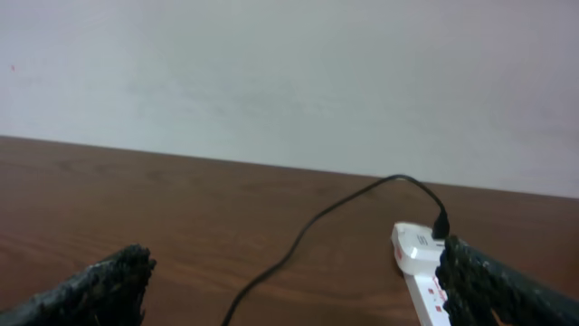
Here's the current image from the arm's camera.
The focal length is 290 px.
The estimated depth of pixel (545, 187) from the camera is 60.2 cm.
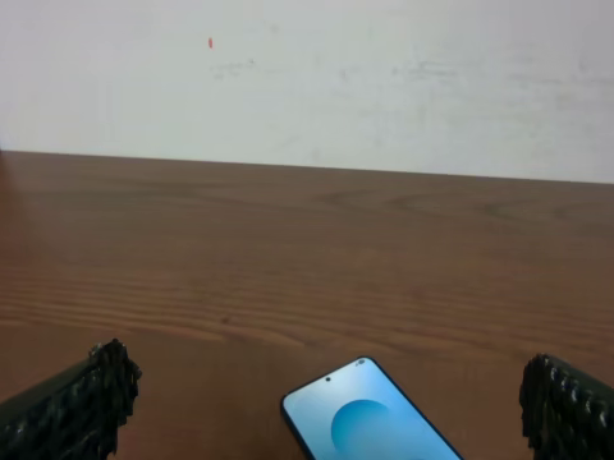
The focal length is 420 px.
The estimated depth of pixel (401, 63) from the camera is 53.7 cm.
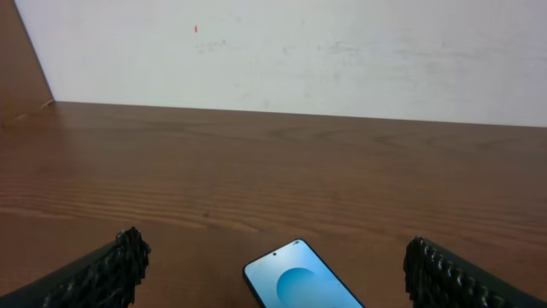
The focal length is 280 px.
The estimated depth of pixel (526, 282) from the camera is 27.7 cm.
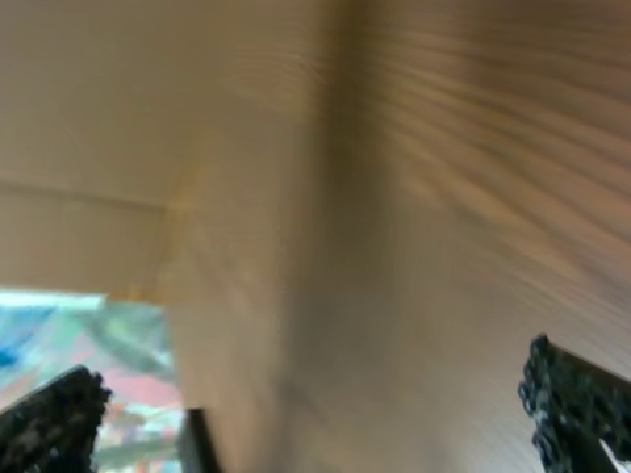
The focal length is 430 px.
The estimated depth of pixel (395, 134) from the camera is 29.1 cm.
